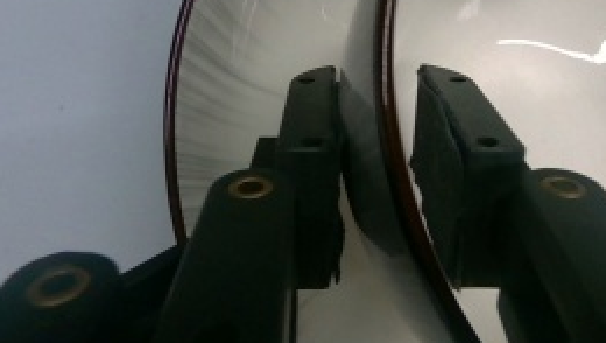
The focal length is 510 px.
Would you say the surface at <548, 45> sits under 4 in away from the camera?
no
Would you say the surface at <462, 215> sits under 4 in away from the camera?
yes
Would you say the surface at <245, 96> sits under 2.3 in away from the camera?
no
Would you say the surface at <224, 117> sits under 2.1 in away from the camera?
no
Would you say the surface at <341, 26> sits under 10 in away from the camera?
yes
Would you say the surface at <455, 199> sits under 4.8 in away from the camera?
yes
